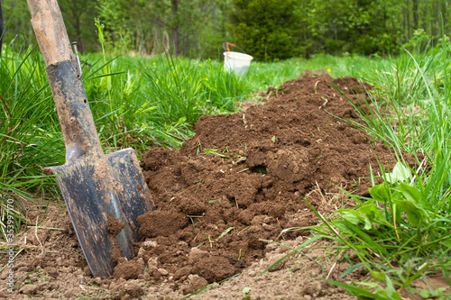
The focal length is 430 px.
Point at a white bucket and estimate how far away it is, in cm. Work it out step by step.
Location: (236, 62)
Edge pixels: (224, 60), (250, 64)
Apparent size = √((250 − 224)² + (64 − 60)²) = 26 px
Real size ≈ 27.0 cm
Depth = focal length × real size / apparent size = 430 × 27.0 / 26 = 446.5 cm
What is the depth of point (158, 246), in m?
1.71
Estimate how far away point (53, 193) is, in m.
1.92
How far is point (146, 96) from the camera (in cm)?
282.8
